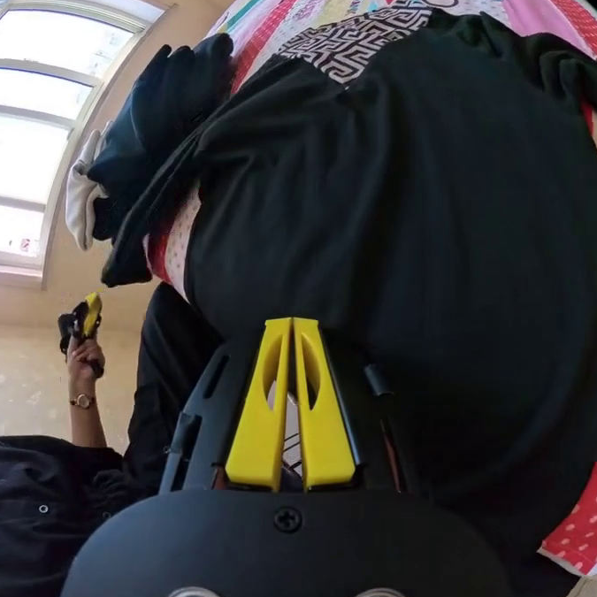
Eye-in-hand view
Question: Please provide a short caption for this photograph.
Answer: Gripper above a dark garment on a bed

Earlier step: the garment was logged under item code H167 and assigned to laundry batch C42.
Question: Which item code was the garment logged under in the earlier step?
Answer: H167

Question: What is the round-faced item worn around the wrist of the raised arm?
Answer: It is a wristwatch.

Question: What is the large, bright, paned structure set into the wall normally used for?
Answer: It is normally used to let daylight into a room.

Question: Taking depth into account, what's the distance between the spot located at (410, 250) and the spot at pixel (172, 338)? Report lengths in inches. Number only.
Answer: 19.2

